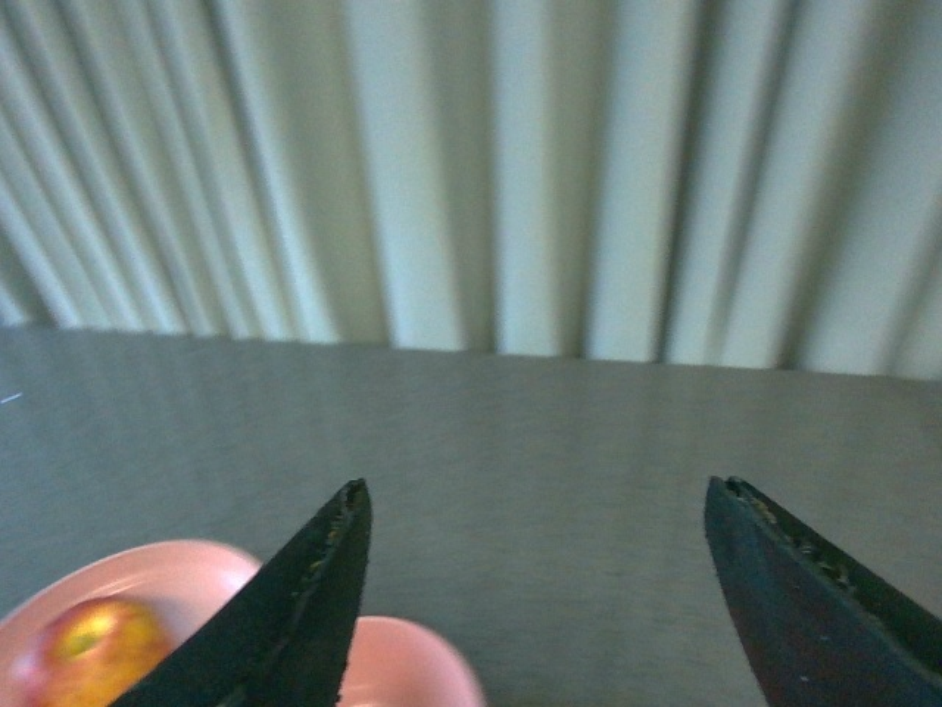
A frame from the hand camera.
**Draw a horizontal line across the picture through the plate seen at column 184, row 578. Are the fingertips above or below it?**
The fingertips appear above the plate seen at column 184, row 578 in the picture.

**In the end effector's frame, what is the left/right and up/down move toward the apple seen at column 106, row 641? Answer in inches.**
You'd move 8.1 in left and 8.6 in down.

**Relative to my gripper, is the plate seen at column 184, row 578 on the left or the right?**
Hmm, left.

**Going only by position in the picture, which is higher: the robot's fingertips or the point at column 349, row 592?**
In the picture, the robot's fingertips appear higher than the point at column 349, row 592.

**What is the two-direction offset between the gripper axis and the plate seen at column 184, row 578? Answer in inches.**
Shift 8.3 in left and 10.5 in down.

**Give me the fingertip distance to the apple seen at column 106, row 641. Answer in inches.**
About 12.7 in.

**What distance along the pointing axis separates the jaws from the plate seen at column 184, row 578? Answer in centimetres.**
20.0 cm forward.

